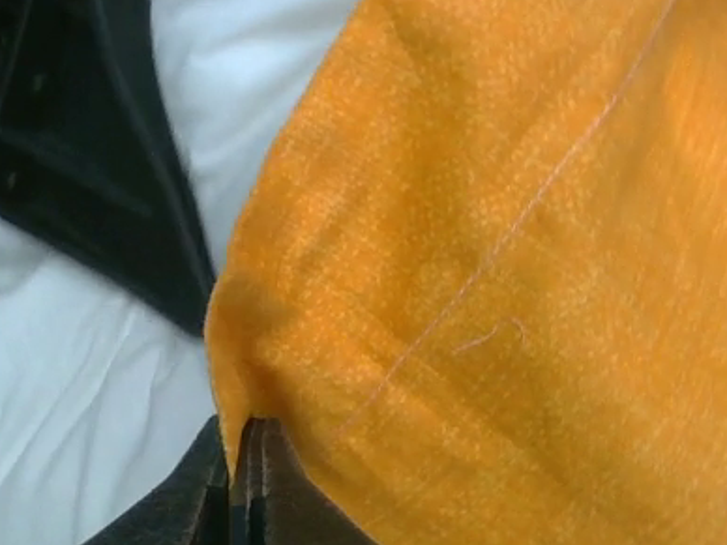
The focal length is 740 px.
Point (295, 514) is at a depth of 9.0 cm.
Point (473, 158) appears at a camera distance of 16.5 cm.
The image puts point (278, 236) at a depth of 15.5 cm.
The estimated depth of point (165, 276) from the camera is 19.7 cm.
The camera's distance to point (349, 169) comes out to 16.2 cm.
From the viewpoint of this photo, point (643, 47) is 17.7 cm away.
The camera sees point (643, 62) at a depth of 17.7 cm.
